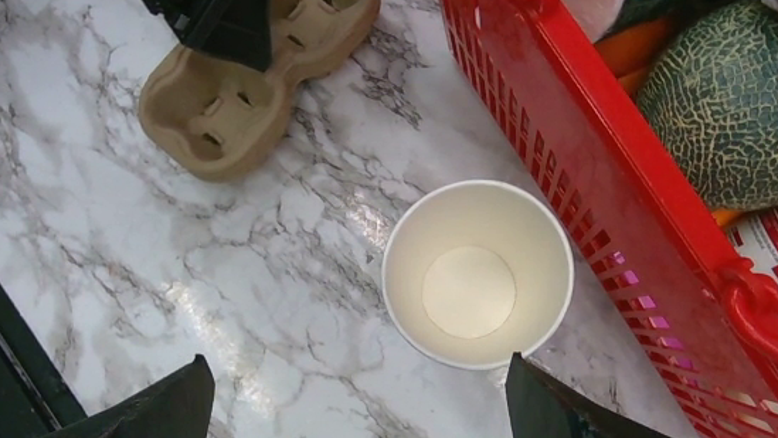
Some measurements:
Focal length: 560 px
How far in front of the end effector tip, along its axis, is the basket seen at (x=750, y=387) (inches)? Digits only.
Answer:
2.2
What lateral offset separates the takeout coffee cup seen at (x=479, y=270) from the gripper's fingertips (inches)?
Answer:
2.8 to the right
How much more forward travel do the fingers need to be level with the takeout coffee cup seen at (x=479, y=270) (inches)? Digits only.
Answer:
6.5
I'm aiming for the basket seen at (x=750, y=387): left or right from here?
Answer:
right
